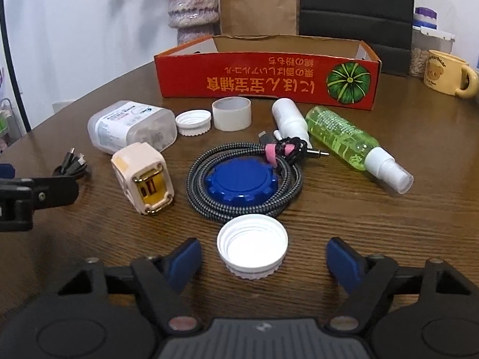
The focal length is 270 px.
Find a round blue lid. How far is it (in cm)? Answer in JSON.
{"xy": [238, 182], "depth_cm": 19.9}
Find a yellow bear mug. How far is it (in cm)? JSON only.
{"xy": [447, 72], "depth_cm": 43.2}
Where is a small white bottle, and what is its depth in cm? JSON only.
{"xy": [128, 122], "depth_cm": 23.7}
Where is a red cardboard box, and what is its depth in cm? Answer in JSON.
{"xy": [320, 71], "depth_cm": 33.6}
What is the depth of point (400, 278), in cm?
8.2
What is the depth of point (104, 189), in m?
0.222
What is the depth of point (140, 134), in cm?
23.7
